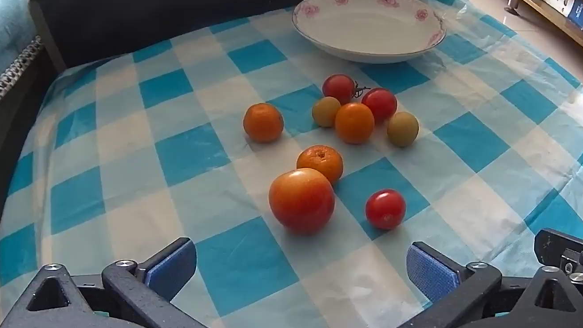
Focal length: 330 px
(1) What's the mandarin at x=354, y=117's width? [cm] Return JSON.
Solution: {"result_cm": 3.0}
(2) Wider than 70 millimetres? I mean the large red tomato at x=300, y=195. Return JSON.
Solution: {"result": false}
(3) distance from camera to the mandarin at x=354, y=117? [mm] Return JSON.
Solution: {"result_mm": 247}
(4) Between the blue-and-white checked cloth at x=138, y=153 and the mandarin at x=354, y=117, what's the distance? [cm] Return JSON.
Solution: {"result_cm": 18.3}
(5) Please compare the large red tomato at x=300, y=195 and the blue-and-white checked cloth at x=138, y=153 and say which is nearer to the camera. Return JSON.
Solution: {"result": "large red tomato"}
